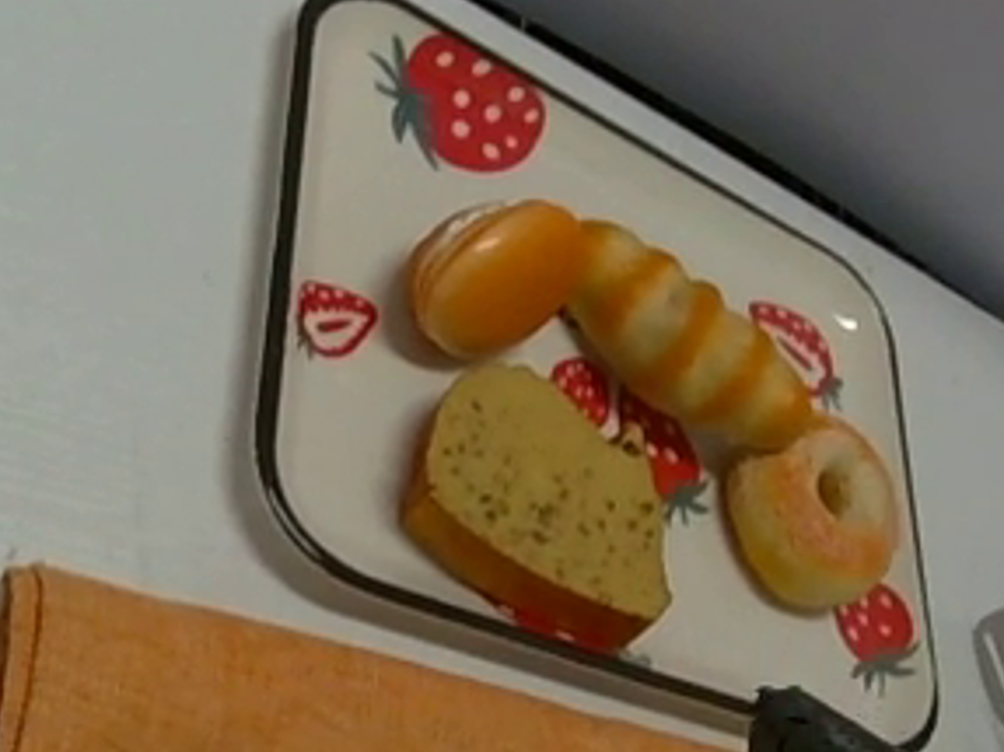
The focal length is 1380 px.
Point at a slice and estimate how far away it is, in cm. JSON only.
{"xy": [526, 505], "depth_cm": 48.4}
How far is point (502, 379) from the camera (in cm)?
50.0
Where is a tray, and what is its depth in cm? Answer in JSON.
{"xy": [379, 155], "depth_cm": 53.5}
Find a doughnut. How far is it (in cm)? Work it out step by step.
Position in the image: (806, 505)
Endpoints: (783, 447), (857, 595)
Apparent size = sqrt((857 - 783)**2 + (595 - 447)**2) = 165 px
Physical size ~ 6.9 cm
Depth = focal length * physical size / apparent size = 1380 * 6.9 / 165 = 57.7 cm
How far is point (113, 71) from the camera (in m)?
0.47
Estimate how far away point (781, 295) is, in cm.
67.6
